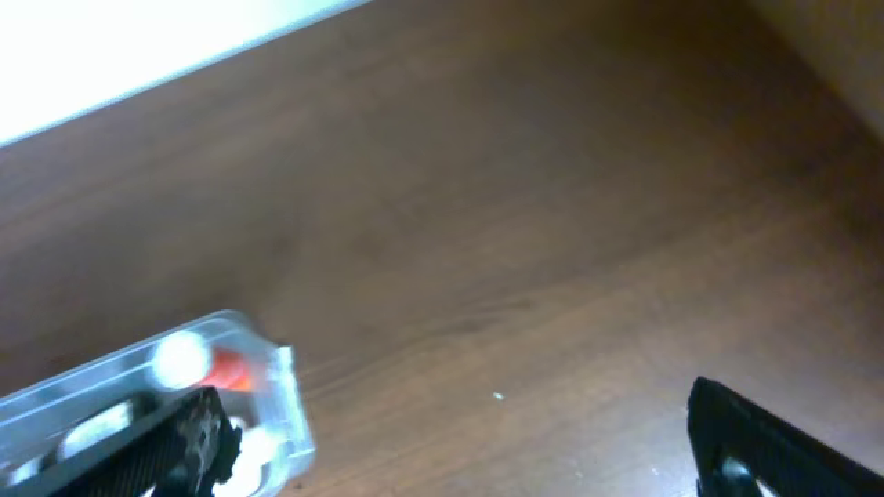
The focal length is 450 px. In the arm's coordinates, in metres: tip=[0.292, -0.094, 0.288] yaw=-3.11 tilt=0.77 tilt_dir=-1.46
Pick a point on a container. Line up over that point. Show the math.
Container: pixel (44, 409)
Where the gripper would land: (465, 405)
Error right in the picture ≈ -0.332 m
Error up in the picture ≈ -0.008 m
Picture right, in the arm's axes = (cos(yaw), sin(yaw)) = (cos(-3.11), sin(-3.11)) = (-1.000, -0.032)
Picture up, in the arm's axes = (-sin(yaw), cos(yaw)) = (0.032, -1.000)
Move = error right · picture right + error up · picture up = -0.332 · (-1.000, -0.032) + (-0.008) · (0.032, -1.000) = (0.332, 0.019) m
Goal = tip + move = (0.292, -0.094) + (0.332, 0.019) = (0.624, -0.075) m
Length of the move = √(0.332² + 0.019²) = 0.333 m
Lined up already (within 0.02 m)? 0.333 ≥ 0.02, so no
